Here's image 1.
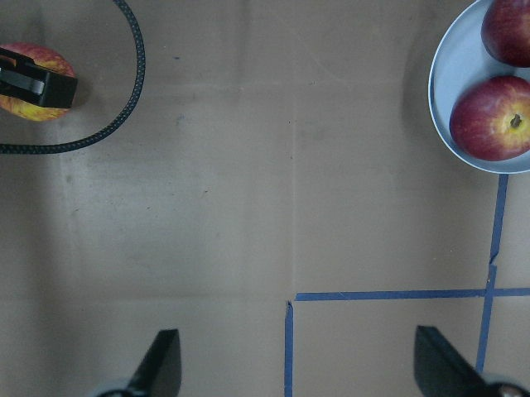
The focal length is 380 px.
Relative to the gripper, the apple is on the right.
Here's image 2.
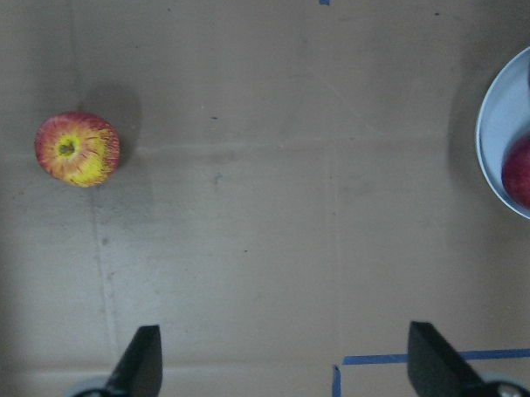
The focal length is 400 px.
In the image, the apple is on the left.
